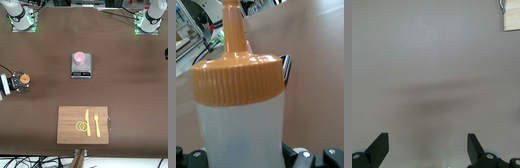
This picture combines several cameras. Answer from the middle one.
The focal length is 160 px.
### Which is at a greater distance from the camera, point (339,17) or the cap located at (237,81)?
1. the cap located at (237,81) 2. point (339,17)
2.

### Which is at a greater distance from the camera, point (302,61) or point (329,14)?
1. point (329,14) 2. point (302,61)
1.

### Which is at a greater distance from the camera, point (265,37) or point (334,30)?
1. point (334,30) 2. point (265,37)
2.

### Which is at a greater distance from the camera, point (276,141) or point (300,21)?
1. point (300,21) 2. point (276,141)
1.

### If you measured straight from point (339,17) to the cap located at (237,81) with a ruler, what would you get?
1. 14.8 inches 2. 27.5 inches
2.

